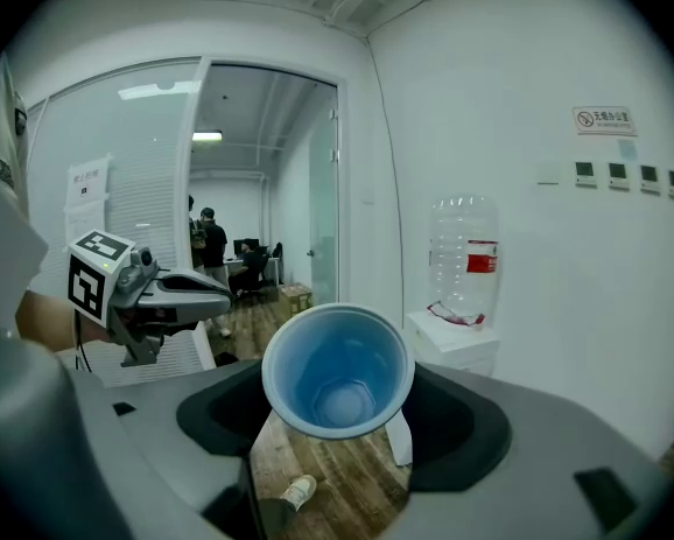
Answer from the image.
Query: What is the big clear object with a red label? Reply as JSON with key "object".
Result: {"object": "water bottle"}
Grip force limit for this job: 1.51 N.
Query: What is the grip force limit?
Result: The grip force limit is 1.51 N.
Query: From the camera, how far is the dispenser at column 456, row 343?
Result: 48.0 cm.
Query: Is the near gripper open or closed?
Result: It is partly open, with its jaws closed around a cup.
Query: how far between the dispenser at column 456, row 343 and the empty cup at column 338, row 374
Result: 57.1 cm.
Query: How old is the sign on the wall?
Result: Can't tell from the photo.
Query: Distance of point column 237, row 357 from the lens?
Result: 155.7 cm.
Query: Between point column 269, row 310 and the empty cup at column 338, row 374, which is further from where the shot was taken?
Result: Point column 269, row 310.
